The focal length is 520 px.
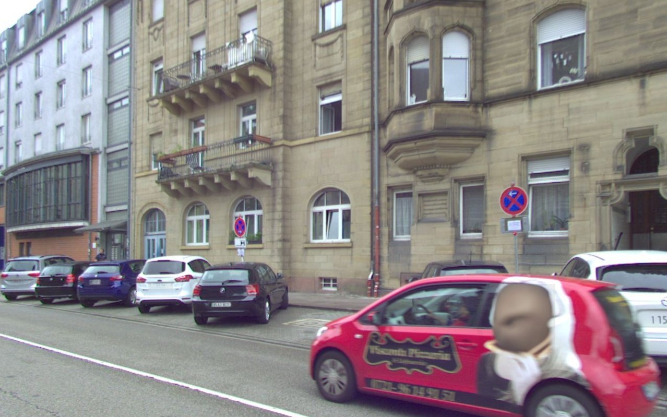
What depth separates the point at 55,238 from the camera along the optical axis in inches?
1284

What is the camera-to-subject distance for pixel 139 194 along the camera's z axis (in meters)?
26.3

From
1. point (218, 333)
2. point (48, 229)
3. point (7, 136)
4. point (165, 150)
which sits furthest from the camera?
point (7, 136)

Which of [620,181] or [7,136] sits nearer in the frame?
[620,181]

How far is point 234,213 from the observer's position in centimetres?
2112

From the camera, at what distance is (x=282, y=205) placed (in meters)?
19.0

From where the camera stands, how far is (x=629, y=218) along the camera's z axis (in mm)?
14574

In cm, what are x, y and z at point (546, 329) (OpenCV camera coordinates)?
(232, 128, 569)

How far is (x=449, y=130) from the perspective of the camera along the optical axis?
14543mm

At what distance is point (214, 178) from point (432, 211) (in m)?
8.94

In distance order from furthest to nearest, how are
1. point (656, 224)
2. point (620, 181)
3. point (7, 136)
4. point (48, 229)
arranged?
1. point (7, 136)
2. point (48, 229)
3. point (656, 224)
4. point (620, 181)

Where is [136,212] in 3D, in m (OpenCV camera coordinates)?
(-10.08, 0.17, 26.39)

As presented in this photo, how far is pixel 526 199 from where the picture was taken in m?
10.8

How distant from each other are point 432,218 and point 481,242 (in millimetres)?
1730

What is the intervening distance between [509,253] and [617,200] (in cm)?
280

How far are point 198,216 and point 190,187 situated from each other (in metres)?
2.21

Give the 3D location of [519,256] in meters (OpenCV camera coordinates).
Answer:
(4.89, 1.24, 13.78)

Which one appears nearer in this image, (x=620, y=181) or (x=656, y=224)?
(x=620, y=181)

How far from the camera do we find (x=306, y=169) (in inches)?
746

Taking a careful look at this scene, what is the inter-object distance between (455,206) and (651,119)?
16.8 ft

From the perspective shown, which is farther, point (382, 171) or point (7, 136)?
point (7, 136)

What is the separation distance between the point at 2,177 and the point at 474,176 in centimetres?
3561

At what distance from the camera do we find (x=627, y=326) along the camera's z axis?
4.01 metres
